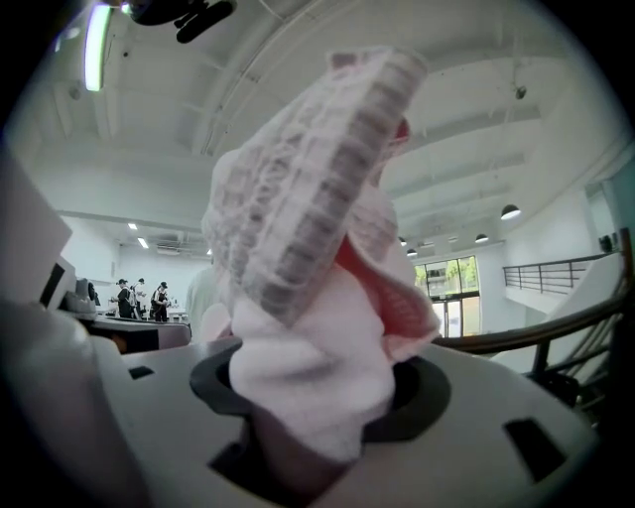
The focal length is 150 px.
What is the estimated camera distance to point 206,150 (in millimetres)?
1691

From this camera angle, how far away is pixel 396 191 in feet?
12.379

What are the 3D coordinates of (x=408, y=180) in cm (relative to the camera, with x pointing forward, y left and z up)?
(331.2, -231.9, 198.6)

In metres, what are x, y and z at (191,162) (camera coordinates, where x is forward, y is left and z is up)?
(1.689, 1.989, 1.476)

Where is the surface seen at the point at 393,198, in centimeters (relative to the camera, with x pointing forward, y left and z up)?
(392.2, -215.2, 166.5)

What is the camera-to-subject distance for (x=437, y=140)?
1950mm

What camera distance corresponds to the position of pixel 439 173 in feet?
9.431

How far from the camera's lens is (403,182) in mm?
3396

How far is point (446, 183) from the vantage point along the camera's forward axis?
307.6 cm

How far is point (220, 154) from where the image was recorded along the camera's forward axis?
1925 millimetres

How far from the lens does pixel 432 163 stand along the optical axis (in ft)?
8.599

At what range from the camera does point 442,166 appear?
2.636m
